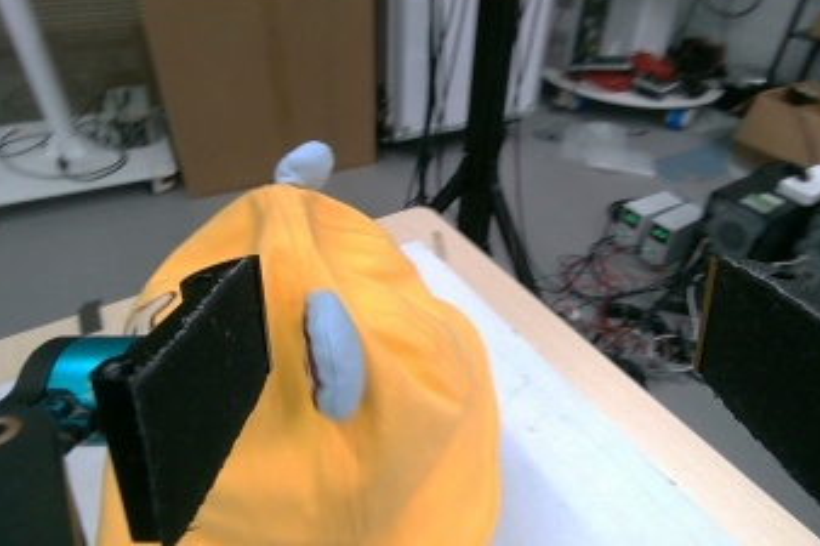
- 4.2 cm of clearance, enough for the small pale blue ear near (336,357)?
- Yes
- How far does the camera sit from the small pale blue ear near (336,357)? In centimetres, please. Roughly is fine.
- 16 cm
